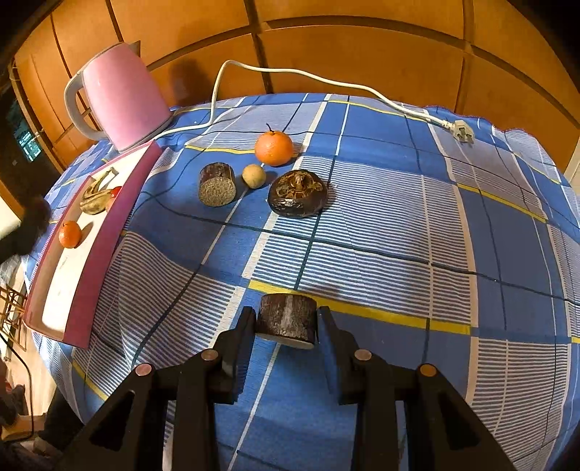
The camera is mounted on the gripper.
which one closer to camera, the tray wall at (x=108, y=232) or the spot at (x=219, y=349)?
the spot at (x=219, y=349)
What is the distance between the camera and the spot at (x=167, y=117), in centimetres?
roughly 34.5cm
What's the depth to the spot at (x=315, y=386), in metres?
roughly 0.110m
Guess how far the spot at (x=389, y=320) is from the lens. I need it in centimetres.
roughly 12.5cm
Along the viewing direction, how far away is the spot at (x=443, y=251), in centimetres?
roughly 14.3cm
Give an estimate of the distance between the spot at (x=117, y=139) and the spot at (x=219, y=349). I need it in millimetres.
roughly 467mm
